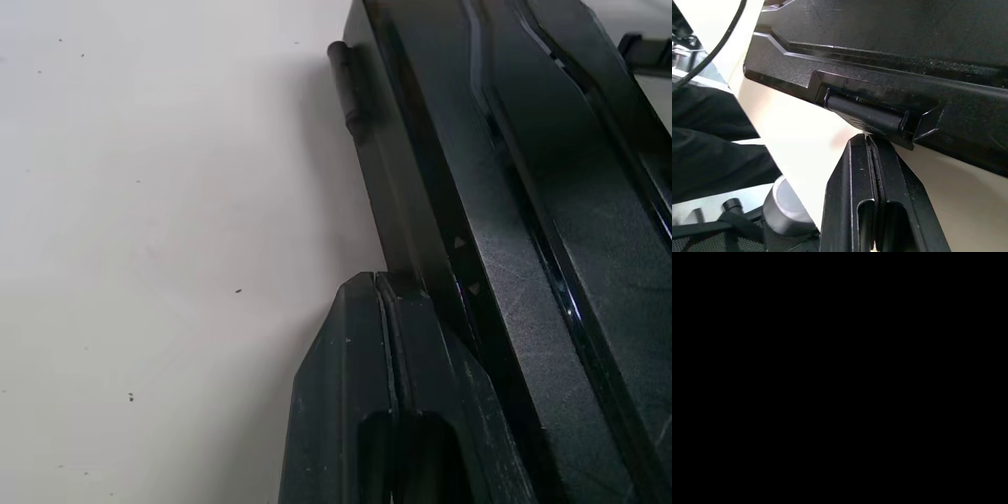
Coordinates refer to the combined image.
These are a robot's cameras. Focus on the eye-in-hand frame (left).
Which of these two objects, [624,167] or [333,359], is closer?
[333,359]

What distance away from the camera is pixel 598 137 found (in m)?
0.094

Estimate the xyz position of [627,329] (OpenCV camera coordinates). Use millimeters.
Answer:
(51, 13, 72)

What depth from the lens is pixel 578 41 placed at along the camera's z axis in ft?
0.360

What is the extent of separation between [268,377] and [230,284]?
0.024m

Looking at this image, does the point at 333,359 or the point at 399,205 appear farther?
the point at 399,205

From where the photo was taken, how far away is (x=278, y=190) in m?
0.114

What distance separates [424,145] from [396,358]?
47 mm

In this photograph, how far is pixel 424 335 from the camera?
2.60 inches

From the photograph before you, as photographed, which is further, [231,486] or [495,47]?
[495,47]

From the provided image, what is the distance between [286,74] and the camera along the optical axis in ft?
0.434

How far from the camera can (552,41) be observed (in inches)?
4.25

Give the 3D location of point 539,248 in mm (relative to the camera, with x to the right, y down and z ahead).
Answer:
(38, -1, 78)

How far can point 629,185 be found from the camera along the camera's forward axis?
89 millimetres

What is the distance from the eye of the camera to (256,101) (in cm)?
12.6

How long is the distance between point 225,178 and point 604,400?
0.320 feet
